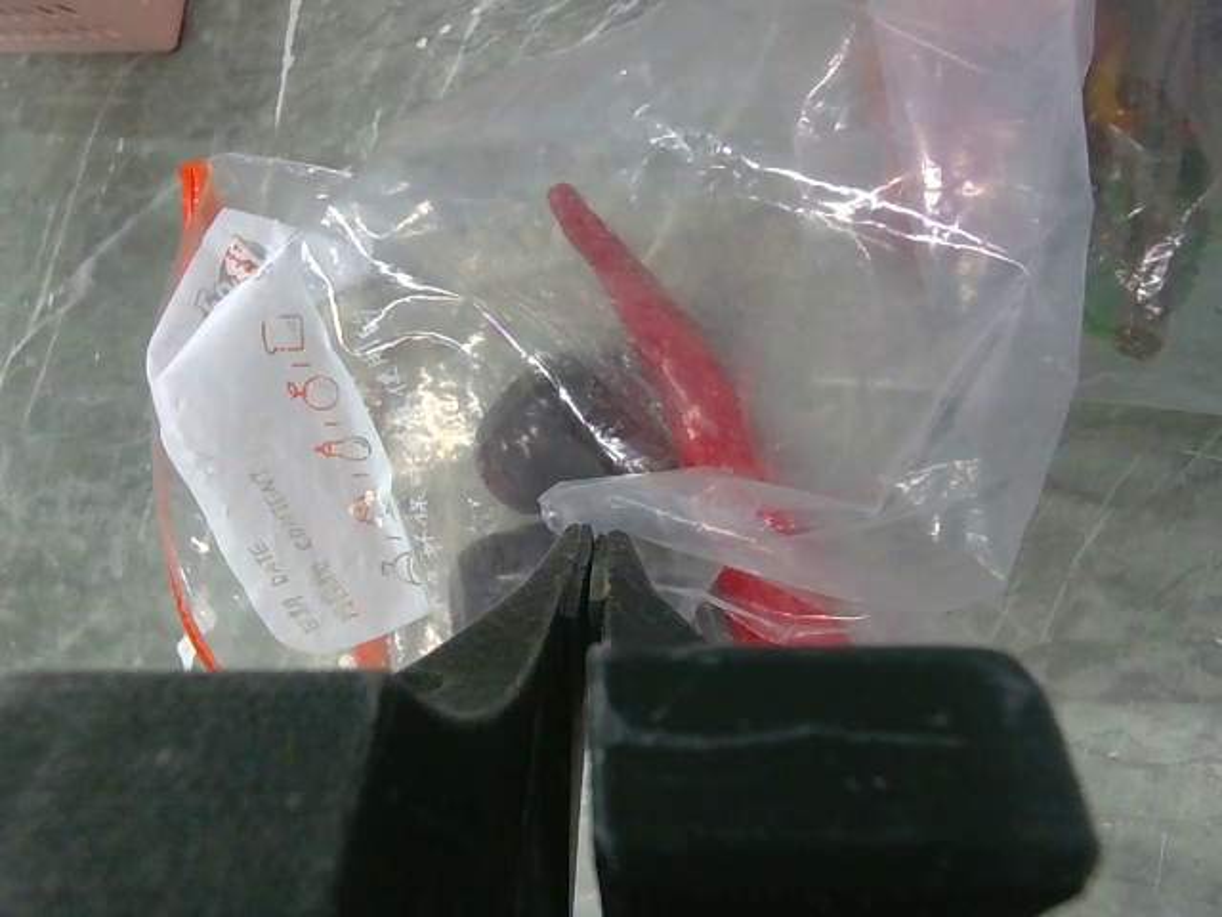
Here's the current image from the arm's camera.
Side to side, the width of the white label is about 5 centimeters.
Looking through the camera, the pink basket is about 34 centimeters away.
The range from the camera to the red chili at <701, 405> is 20 centimeters.
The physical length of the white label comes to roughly 10 centimeters.
